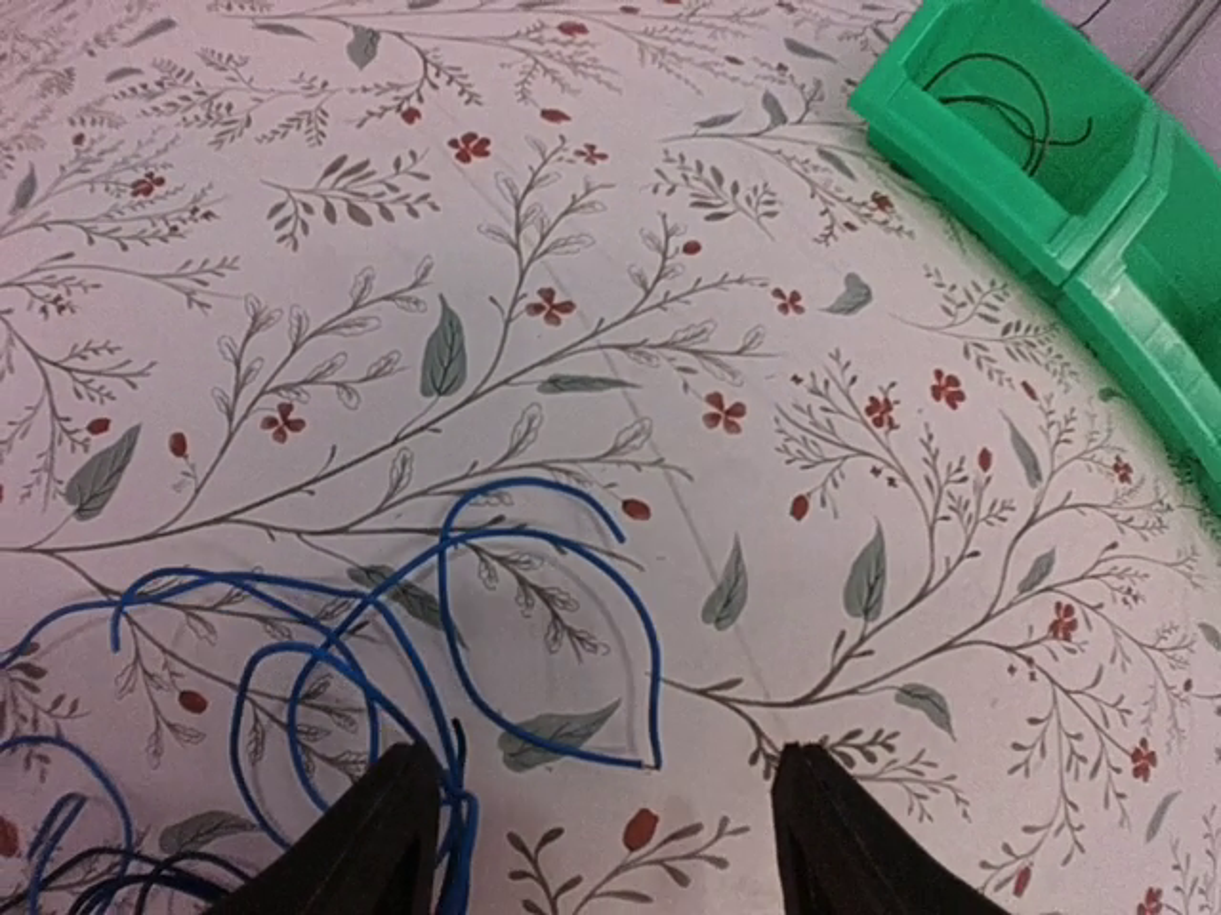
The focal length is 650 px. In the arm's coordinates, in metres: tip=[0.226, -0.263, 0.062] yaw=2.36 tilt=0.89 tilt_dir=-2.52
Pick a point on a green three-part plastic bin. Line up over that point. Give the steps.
Green three-part plastic bin: at (1113, 227)
Spot straight below the gripper: (558, 758)
Error right in the picture ≈ 0.211 m
Error up in the picture ≈ 0.172 m
Picture right, in the arm's axes = (cos(yaw), sin(yaw)) = (cos(2.36), sin(2.36)) = (-0.710, 0.704)
Picture up, in the arm's axes = (-sin(yaw), cos(yaw)) = (-0.704, -0.710)
Move = error right × picture right + error up × picture up = 0.211 × (-0.710, 0.704) + 0.172 × (-0.704, -0.710) = (-0.271, 0.026) m
Target = tip + move = (0.226, -0.263) + (-0.271, 0.026) = (-0.045, -0.237) m
Distance to move = √((-0.271)² + 0.026²) = 0.272 m
Already lined up (within 0.02 m)? 0.272 ≥ 0.02, so no
